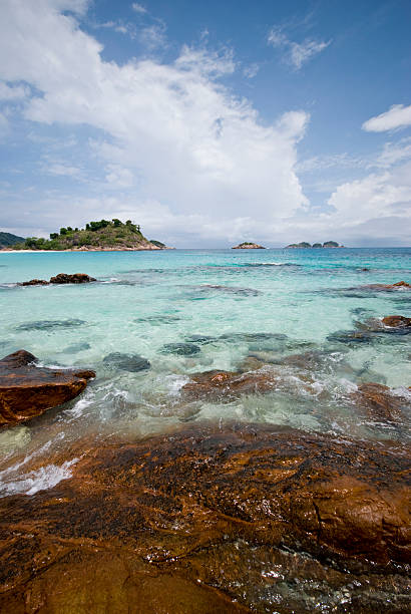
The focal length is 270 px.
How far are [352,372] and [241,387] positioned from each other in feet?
8.58

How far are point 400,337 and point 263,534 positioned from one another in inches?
316

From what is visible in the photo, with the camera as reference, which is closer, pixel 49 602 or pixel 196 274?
pixel 49 602

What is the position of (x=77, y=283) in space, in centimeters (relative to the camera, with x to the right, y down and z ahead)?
(-1007, -186, 2142)

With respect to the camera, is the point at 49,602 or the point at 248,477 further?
the point at 248,477

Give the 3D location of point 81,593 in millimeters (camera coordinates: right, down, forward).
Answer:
(-789, 1824, 1733)

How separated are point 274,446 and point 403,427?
6.97 ft

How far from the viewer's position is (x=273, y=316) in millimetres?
11078

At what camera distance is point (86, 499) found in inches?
102

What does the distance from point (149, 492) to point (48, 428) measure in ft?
7.49

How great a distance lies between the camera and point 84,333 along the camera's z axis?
9.06 metres

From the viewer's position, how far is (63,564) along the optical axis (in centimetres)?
192

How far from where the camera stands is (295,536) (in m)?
2.21

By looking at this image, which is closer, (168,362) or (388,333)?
(168,362)

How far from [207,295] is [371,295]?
9.64 meters

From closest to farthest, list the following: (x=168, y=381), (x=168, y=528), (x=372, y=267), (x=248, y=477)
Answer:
(x=168, y=528)
(x=248, y=477)
(x=168, y=381)
(x=372, y=267)

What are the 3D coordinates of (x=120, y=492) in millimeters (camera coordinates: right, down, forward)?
(-827, 1805, 2654)

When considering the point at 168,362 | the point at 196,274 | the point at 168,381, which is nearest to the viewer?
the point at 168,381

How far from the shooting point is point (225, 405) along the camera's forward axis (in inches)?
178

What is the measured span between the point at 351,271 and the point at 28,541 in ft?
117

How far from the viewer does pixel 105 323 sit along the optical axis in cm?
1030

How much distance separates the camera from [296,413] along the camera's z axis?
4312 millimetres

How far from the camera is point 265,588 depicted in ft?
6.07
